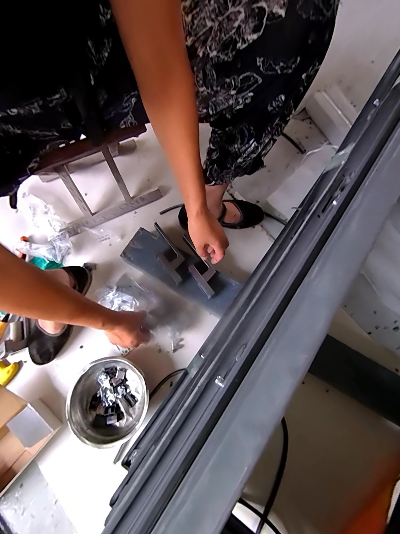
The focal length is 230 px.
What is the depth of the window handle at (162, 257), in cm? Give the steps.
Opposite edges: (155, 222), (178, 284)
True size ≈ 17.4 cm
Size in pixels = √((178 - 155)² + (284 - 222)²) = 66 px
Distance = focal length · true size / size in pixels = 230 · 17.4 / 66 = 60.6 cm
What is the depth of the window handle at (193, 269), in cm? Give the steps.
Opposite edges: (184, 234), (211, 298)
True size ≈ 17.9 cm
Size in pixels = √((211 - 184)² + (298 - 234)²) = 69 px
Distance = focal length · true size / size in pixels = 230 · 17.9 / 69 = 59.7 cm
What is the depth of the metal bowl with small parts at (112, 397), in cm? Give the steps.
Opposite edges: (107, 357), (107, 448)
True size ≈ 21.6 cm
Size in pixels = 448 - 357 = 91 px
Distance = focal length · true size / size in pixels = 230 · 21.6 / 91 = 54.6 cm
